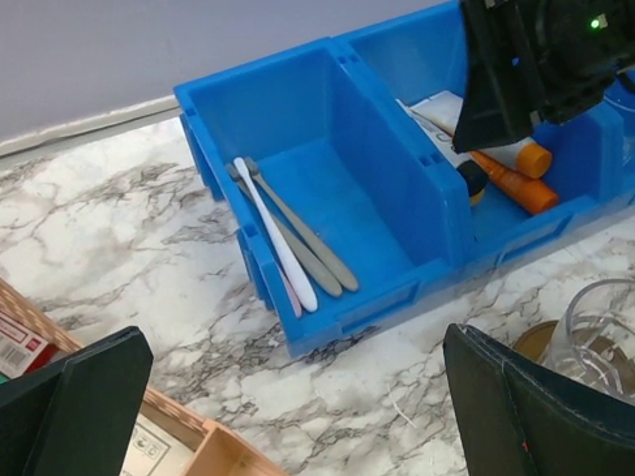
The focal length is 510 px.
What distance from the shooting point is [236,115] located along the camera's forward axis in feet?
1.593

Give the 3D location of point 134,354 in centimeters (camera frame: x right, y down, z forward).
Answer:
(-4.9, 3.1, 13.6)

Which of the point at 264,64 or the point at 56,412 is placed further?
the point at 264,64

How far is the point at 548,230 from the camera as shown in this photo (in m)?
0.432

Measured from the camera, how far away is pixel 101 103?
590 millimetres

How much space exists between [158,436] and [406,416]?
0.606 feet

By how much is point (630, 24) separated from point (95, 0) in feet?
1.514

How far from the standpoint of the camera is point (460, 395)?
13.3 cm

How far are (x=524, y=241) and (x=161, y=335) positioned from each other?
0.318 meters

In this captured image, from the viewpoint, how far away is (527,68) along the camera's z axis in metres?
0.326

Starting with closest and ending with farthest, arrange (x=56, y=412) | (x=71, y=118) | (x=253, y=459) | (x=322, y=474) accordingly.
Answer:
(x=56, y=412) → (x=253, y=459) → (x=322, y=474) → (x=71, y=118)

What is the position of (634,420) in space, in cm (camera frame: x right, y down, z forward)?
(4.9, 2.8, 7.7)

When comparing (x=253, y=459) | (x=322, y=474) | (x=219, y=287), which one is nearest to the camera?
(x=253, y=459)

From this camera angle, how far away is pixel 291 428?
0.386m

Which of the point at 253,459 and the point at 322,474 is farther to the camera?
the point at 322,474

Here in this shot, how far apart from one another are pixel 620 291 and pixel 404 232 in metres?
0.179

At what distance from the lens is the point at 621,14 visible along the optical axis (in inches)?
10.93

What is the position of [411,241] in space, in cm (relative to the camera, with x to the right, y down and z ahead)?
(8.2, 0.4, 45.0)

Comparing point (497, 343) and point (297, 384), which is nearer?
point (497, 343)

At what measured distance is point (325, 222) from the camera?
19.43 inches

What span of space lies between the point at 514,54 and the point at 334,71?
0.585 feet

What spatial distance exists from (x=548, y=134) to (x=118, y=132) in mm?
449

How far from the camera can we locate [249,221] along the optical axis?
363mm
